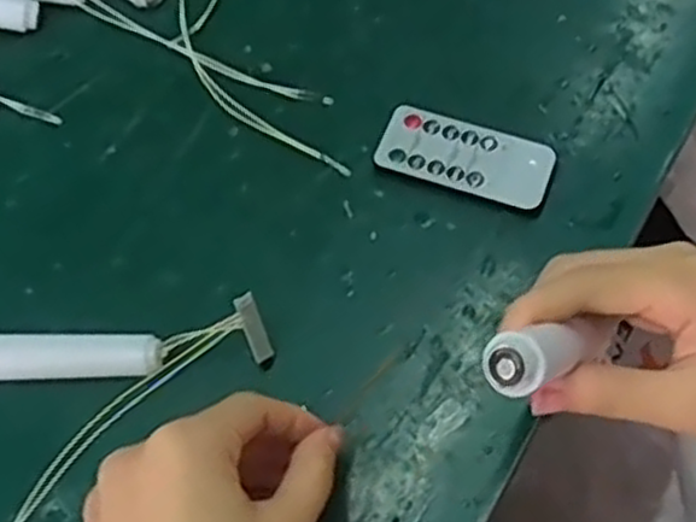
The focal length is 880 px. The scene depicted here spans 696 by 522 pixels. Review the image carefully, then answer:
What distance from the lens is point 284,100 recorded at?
457 millimetres

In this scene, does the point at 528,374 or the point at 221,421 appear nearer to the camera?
the point at 528,374

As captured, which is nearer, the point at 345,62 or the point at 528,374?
the point at 528,374

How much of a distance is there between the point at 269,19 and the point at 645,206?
0.229 metres

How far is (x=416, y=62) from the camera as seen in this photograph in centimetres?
46.5

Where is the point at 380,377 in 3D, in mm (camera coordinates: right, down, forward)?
(15, 50, 386)

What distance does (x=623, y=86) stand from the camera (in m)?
0.445

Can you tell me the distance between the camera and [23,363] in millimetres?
397

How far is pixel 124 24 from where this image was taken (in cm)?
48.9

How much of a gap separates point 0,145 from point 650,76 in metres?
0.335

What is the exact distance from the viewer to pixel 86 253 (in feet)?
1.421

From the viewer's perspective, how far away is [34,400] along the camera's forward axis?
396mm

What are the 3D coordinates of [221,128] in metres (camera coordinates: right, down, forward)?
(-0.063, -0.068, 0.455)

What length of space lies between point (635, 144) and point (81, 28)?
0.306 metres

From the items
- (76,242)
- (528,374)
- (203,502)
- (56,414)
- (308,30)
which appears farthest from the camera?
(308,30)

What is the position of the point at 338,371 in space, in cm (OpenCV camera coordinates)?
(-0.3, 4.8, 38.8)

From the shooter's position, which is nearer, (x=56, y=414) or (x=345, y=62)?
(x=56, y=414)

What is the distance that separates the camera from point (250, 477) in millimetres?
346

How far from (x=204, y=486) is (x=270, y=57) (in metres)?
0.258

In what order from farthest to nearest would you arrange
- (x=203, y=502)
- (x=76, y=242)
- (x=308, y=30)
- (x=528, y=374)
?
(x=308, y=30), (x=76, y=242), (x=203, y=502), (x=528, y=374)

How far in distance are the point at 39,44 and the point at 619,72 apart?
0.314 meters

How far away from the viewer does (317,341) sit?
396 mm

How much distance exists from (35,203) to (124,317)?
0.083 meters
